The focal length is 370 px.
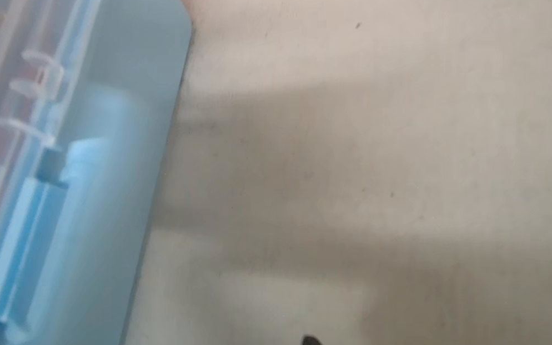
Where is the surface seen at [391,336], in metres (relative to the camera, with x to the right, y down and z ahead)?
(0.031, 0.044, 0.123)

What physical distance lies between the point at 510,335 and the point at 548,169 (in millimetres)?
45

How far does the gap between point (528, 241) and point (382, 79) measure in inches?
2.43

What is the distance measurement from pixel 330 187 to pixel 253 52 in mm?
65

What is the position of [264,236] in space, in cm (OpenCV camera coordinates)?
(-0.6, 2.1, 13.9)

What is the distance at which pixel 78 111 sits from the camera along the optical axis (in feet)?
0.298

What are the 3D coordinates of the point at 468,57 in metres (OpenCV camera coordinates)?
(0.061, -0.036, 0.145)

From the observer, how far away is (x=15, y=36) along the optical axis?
0.074 metres

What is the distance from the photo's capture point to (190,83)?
166 millimetres

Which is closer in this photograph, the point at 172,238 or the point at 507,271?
the point at 507,271

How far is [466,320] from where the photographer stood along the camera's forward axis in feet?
0.400

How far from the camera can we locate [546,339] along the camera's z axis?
0.118m

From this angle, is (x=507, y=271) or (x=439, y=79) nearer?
(x=507, y=271)

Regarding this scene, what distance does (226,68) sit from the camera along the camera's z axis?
0.540 feet

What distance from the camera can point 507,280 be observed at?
0.123 metres

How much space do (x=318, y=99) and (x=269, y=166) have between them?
0.031 meters

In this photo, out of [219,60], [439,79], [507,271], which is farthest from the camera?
[219,60]

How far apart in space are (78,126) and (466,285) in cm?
11.7

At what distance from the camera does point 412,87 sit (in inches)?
5.72

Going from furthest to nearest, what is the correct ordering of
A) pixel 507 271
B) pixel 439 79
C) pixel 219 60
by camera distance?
pixel 219 60 > pixel 439 79 > pixel 507 271

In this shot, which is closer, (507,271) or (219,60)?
(507,271)

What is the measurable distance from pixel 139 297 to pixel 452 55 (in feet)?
0.456

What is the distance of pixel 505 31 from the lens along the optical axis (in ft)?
0.476
